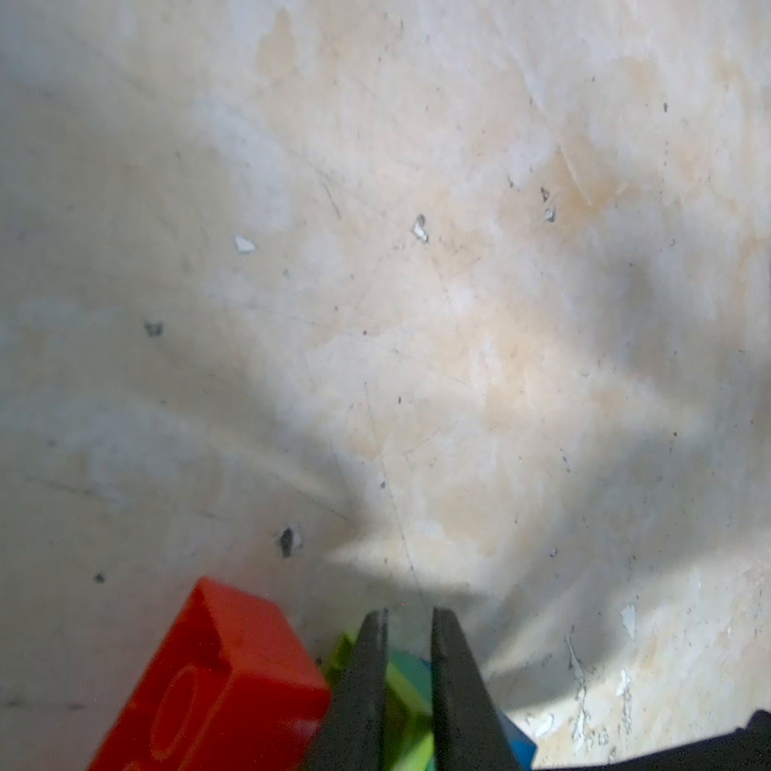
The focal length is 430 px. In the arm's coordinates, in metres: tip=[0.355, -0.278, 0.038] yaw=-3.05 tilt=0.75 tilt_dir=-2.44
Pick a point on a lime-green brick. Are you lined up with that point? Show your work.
Lime-green brick: at (407, 728)
Where the gripper would land if lowered straight down: (366, 588)
Offset right in the picture ≈ -0.021 m (measured parallel to the ground, though from here the point appears right of the landing spot)
Offset up in the picture ≈ 0.006 m (measured parallel to the ground, though from here the point appears below the landing spot)
Picture right, in the arm's axes = (cos(yaw), sin(yaw)) = (cos(-3.05), sin(-3.05)) = (-0.996, -0.091)
Picture up, in the arm's axes = (-sin(yaw), cos(yaw)) = (0.091, -0.996)
Move = offset right * picture right + offset up * picture up = -0.021 * (-0.996, -0.091) + 0.006 * (0.091, -0.996) = (0.021, -0.004) m
Goal = tip + move = (0.355, -0.278) + (0.021, -0.004) = (0.376, -0.282) m
Distance to move = sqrt(0.021^2 + (-0.004)^2) = 0.021 m
Lined up (within 0.02 m)? 0.021 >= 0.02, so no
